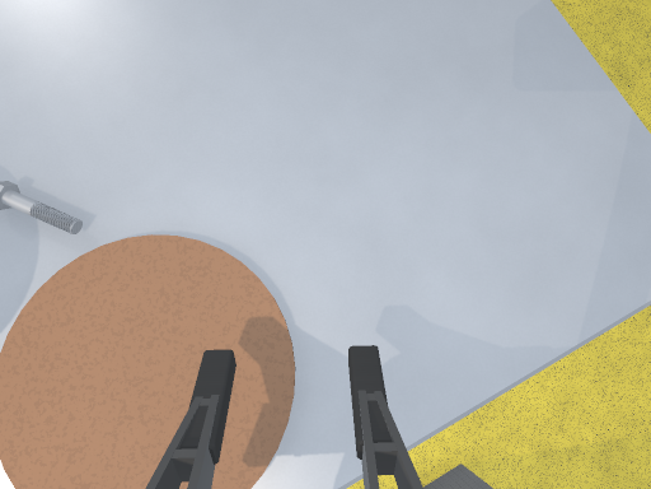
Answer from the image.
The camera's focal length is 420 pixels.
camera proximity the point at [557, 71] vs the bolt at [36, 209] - The bolt at [36, 209]
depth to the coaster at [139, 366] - 5.6 in
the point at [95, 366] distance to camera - 5.6 in
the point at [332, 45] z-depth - 7.1 in
